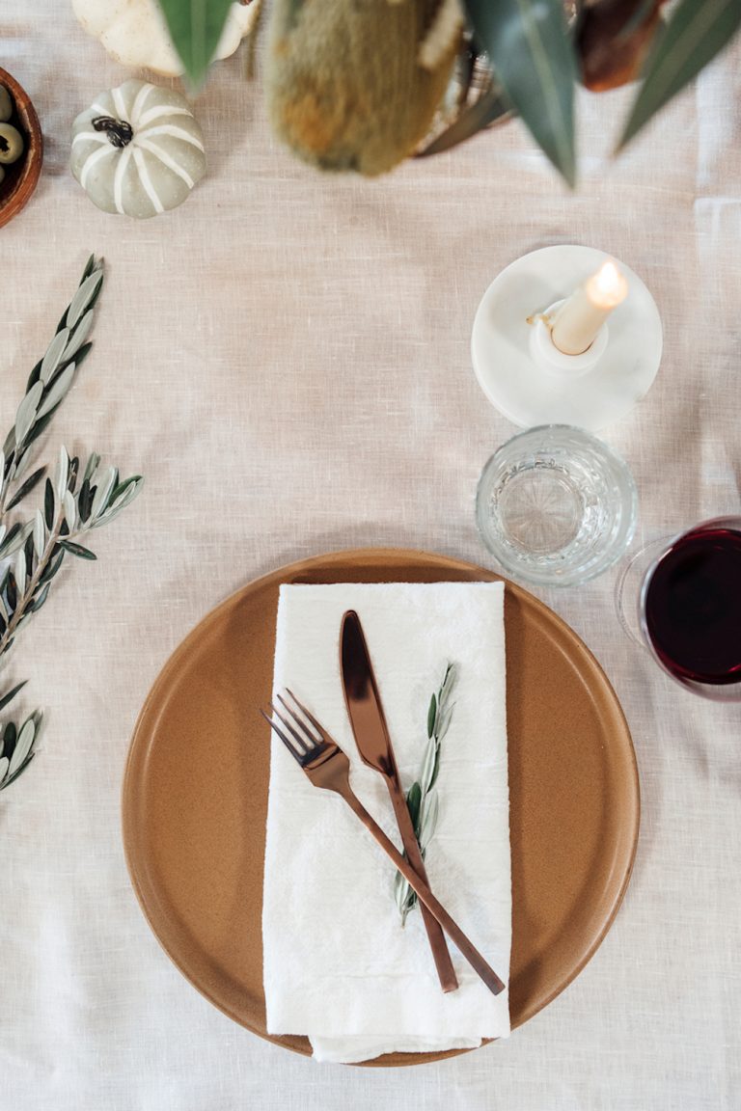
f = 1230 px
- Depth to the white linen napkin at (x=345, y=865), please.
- Maybe 67.8 cm.
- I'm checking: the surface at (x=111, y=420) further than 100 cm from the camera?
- no
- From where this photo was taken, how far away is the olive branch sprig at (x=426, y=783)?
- Looks like 67.2 cm.
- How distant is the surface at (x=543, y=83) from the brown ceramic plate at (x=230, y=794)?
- About 45.2 cm apart.
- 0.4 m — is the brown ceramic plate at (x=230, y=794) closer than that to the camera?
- no
